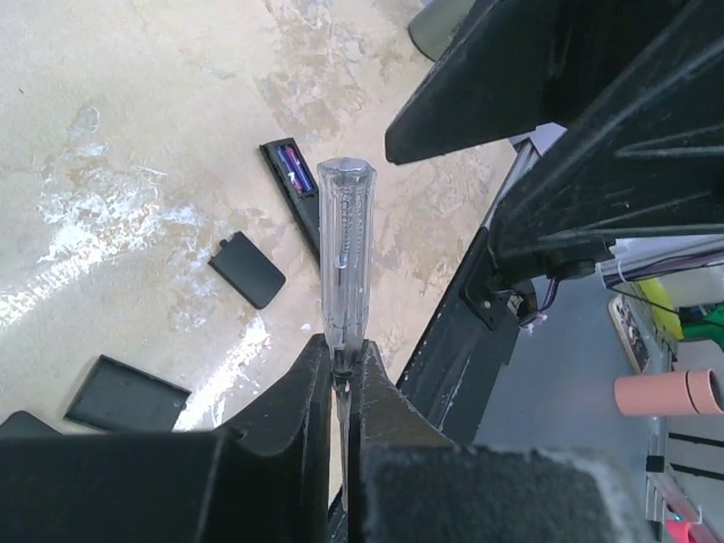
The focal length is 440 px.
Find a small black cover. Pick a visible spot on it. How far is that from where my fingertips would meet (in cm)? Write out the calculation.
Where the fingertips would meet: pixel (344, 348), depth ≈ 14.8 cm
Small black cover: pixel (240, 263), depth ≈ 34.5 cm
Forward = object depth - fingertip depth = 34.5 - 14.8 = 19.7 cm
Right of the fingertips ≈ -9.3 cm
Down from the fingertips ≈ -3.4 cm
Total distance = √(forward² + right² + down²) = √(19.7² + (-9.3)² + (-3.4)²) = 22.0 cm
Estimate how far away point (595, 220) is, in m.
0.12
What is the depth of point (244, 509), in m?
0.05
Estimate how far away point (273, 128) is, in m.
0.41
